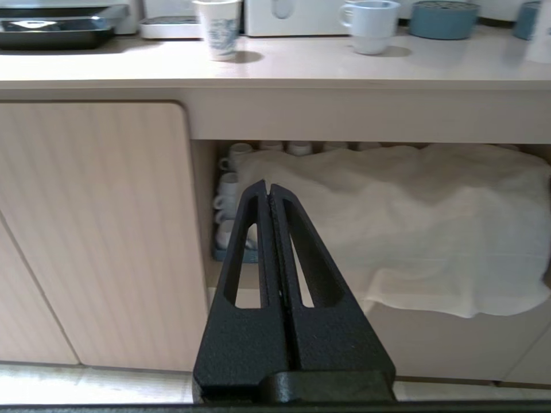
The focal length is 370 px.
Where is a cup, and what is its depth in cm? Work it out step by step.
Location: (221, 47)
Endpoints: (200, 30), (239, 30)
Apparent size = 239 − 200 = 39 px
Actual size ≈ 6.4 cm
Distance = focal length × actual size / apparent size = 370 × 6.4 / 39 = 60.7 cm
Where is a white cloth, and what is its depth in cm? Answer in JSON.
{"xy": [433, 217], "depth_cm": 81.4}
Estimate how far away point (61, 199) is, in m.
0.725
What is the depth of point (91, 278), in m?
0.866
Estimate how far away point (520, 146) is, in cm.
92.4
